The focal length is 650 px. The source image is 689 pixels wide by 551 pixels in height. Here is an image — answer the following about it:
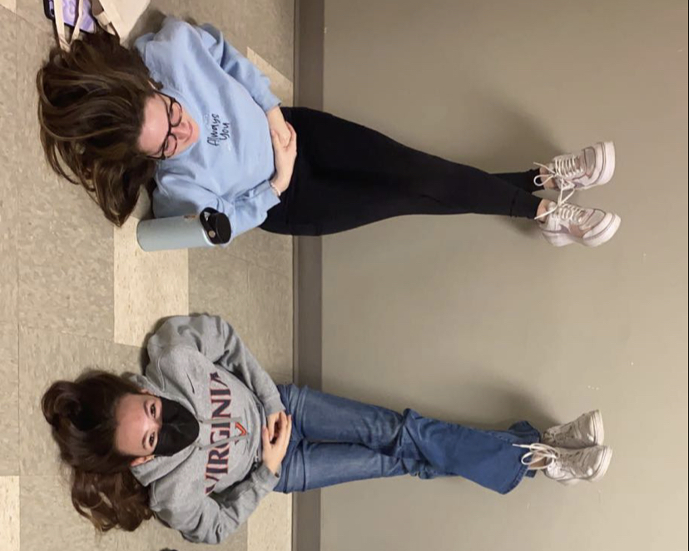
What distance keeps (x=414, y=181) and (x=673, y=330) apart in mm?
759

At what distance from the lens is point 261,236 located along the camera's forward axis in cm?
175

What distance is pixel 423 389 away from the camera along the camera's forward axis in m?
1.79

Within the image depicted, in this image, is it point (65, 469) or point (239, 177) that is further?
point (239, 177)

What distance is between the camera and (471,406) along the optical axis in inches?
68.8

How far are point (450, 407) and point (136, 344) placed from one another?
2.84 ft

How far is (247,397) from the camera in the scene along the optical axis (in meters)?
1.43

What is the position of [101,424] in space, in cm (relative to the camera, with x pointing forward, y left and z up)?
(108, 40, -25)

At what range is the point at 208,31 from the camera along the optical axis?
137cm

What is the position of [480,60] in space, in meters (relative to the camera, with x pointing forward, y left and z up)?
(1.77, -0.37, 0.58)

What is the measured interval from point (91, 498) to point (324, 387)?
0.83 meters

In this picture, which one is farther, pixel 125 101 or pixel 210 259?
pixel 210 259

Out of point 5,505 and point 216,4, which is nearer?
point 5,505

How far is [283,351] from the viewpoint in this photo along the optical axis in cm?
185

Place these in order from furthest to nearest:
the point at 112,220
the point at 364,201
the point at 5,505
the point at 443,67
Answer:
the point at 443,67, the point at 364,201, the point at 112,220, the point at 5,505

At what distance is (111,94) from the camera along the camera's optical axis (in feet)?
3.53

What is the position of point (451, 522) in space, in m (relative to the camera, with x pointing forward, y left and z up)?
(1.72, -0.28, -0.65)

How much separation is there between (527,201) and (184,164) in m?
0.76

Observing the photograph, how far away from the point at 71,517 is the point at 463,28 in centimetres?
150

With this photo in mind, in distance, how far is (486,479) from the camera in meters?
1.53

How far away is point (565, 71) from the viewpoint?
1712 mm

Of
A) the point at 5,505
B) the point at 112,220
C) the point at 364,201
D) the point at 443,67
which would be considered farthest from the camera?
the point at 443,67

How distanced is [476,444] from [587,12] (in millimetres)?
1129
